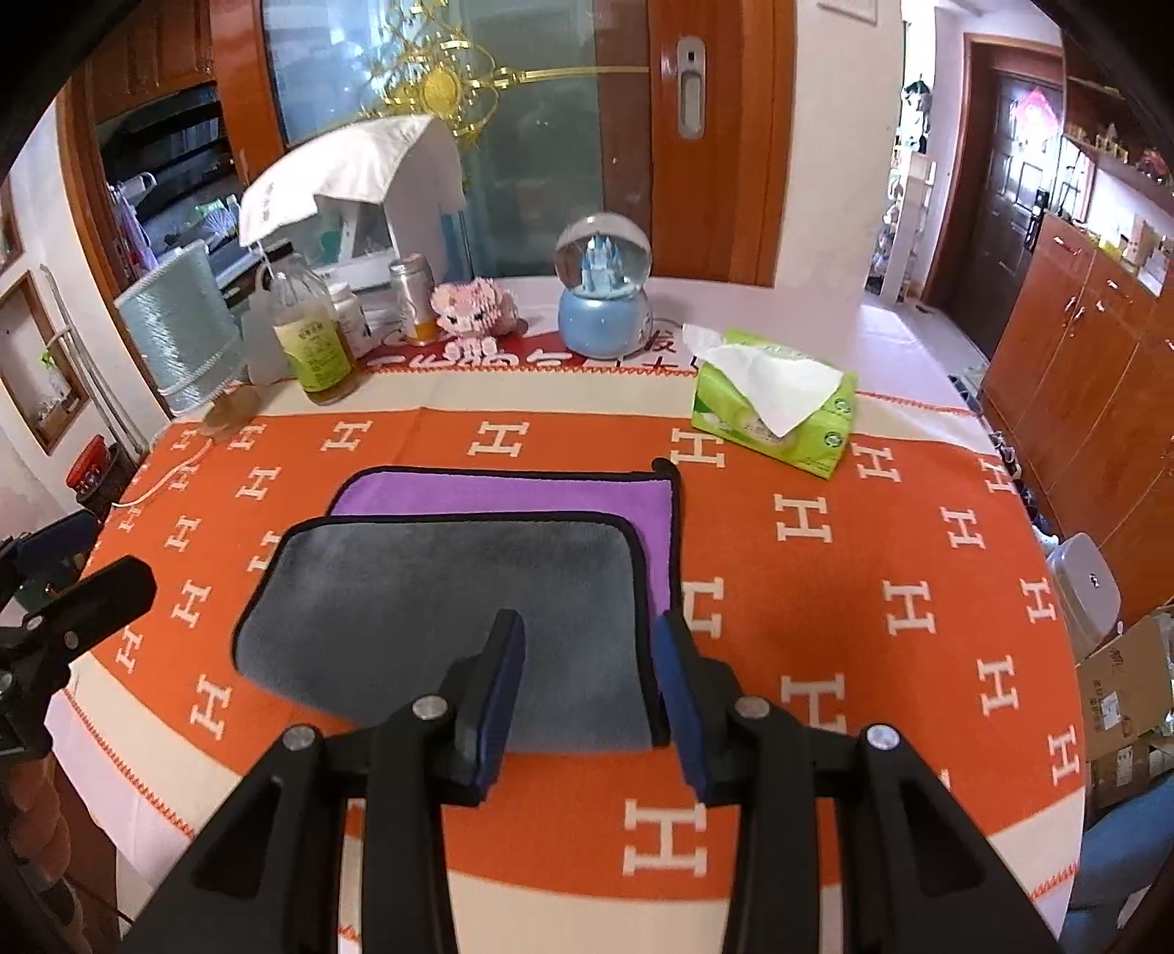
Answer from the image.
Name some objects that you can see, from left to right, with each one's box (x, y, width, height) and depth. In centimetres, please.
gray cloth mat: [233, 513, 425, 240], 27.4 cm
white cloth: [239, 115, 226, 146], 36.2 cm
green labeled bottle: [270, 254, 90, 151], 37.5 cm
purple cloth mat: [328, 459, 352, 160], 32.9 cm
silver can: [389, 253, 51, 91], 45.2 cm
pink plush toy: [431, 278, 88, 83], 45.1 cm
blue snow globe: [554, 213, 99, 147], 40.1 cm
green tissue pack: [692, 330, 166, 149], 32.0 cm

